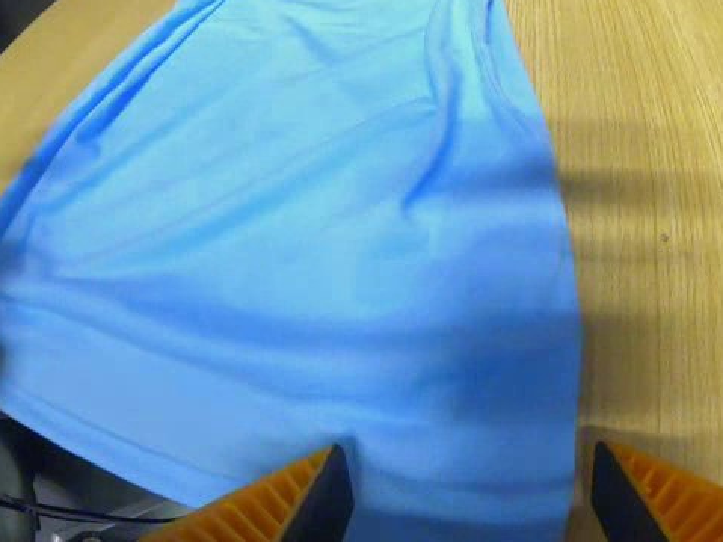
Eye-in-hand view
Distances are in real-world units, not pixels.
| direct distance the spot at pixel (720,370)–the spot at pixel (369,32) | 26.8 cm. |
| the spot at pixel (613,251) depth value | 16.1 cm. |
| the spot at pixel (172,431) distance from viewpoint | 16.7 cm. |
| sensor-to-spot at pixel (76,70) distance | 35.8 cm. |
| distance camera to the spot at pixel (369,32) | 25.7 cm. |
| the spot at pixel (720,370) distance from lens | 12.9 cm. |
| depth of the spot at pixel (46,171) | 26.6 cm. |
| the spot at pixel (439,222) camera range | 17.9 cm. |
